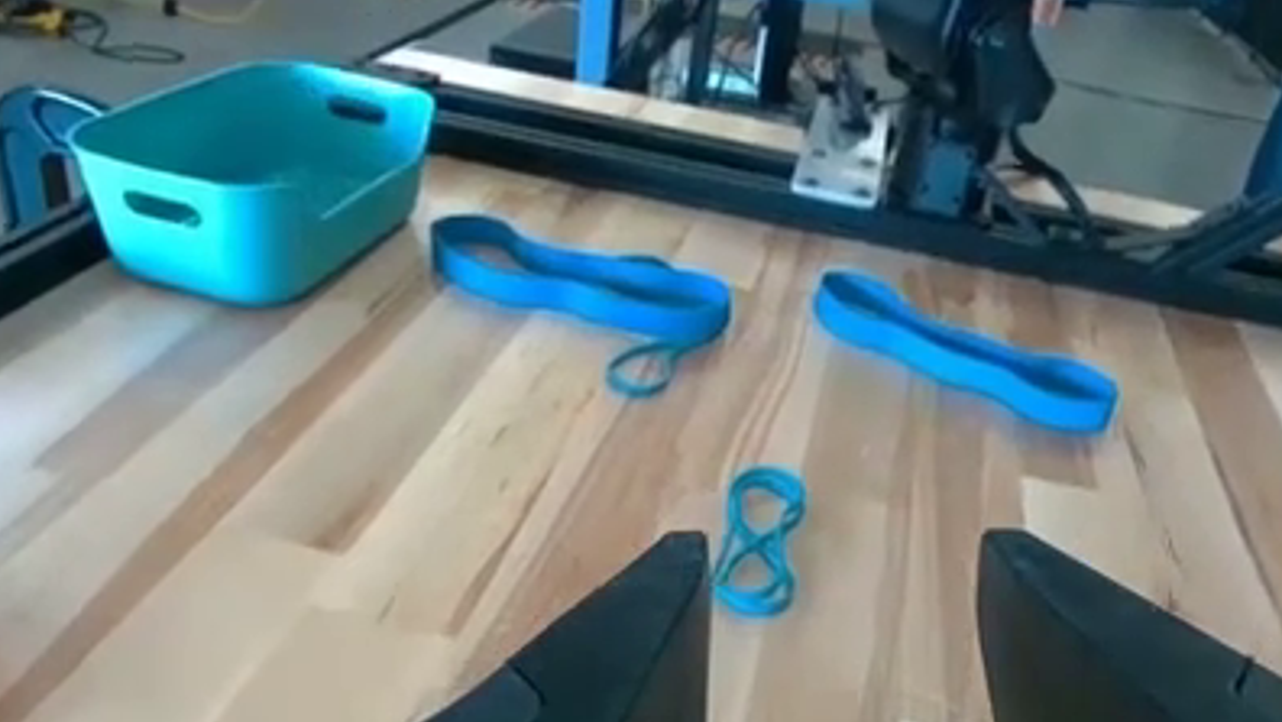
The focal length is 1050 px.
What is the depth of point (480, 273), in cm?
47.8
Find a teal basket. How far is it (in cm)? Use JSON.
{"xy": [195, 192], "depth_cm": 40.3}
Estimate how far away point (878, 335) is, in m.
0.49
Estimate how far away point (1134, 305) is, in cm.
58.6
